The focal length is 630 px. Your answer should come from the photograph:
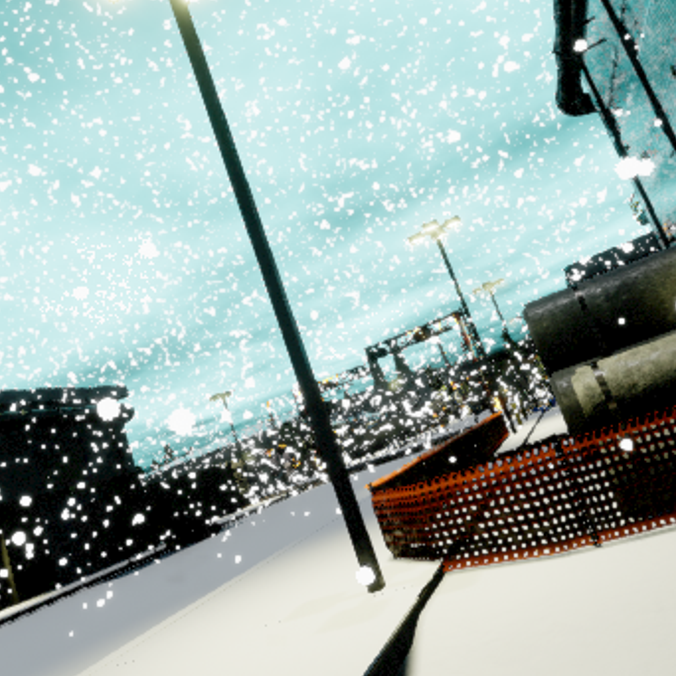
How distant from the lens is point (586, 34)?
89.0 ft

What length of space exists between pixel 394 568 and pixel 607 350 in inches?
285

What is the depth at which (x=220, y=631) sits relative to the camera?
28.2ft

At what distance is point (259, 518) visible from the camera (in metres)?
35.5

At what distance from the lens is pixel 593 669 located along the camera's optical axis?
4.70m

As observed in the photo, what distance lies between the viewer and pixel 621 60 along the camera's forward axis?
79.2 feet

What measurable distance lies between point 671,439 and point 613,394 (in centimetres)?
137

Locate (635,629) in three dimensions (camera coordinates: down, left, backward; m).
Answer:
(2.22, -2.26, -4.87)

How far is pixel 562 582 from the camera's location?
6.19 meters

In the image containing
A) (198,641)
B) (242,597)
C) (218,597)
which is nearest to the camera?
(198,641)

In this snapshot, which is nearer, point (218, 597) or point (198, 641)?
point (198, 641)

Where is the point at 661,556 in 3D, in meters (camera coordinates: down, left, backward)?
(2.01, -2.98, -5.90)

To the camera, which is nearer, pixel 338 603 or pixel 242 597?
pixel 338 603

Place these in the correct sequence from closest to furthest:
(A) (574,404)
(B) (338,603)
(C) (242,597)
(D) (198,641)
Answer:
(B) (338,603) → (D) (198,641) → (C) (242,597) → (A) (574,404)

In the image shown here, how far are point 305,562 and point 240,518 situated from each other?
31253mm

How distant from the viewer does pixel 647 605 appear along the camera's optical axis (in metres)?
5.03

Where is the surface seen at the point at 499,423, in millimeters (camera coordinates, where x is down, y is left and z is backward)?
(3461, -6485, -25648)

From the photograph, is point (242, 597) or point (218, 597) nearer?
point (242, 597)

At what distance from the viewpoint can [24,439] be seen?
114 ft

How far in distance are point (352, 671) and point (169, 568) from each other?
2121cm

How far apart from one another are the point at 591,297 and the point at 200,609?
33.7 ft

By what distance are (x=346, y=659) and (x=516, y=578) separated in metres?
2.21

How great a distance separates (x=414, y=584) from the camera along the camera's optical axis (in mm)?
7475
